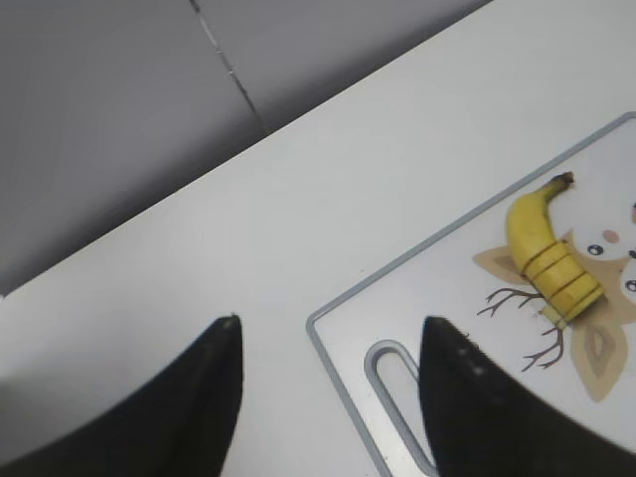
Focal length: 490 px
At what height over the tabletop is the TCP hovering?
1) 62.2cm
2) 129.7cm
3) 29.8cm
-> 3
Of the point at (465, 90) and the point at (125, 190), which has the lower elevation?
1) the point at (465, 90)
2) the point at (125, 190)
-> 1
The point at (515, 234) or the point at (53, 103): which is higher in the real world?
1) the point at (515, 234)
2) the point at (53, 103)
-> 2
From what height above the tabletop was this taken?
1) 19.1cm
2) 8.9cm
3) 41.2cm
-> 3
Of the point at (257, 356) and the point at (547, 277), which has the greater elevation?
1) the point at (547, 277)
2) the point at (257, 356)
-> 1
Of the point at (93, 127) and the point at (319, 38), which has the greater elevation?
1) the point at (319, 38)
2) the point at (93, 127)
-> 2
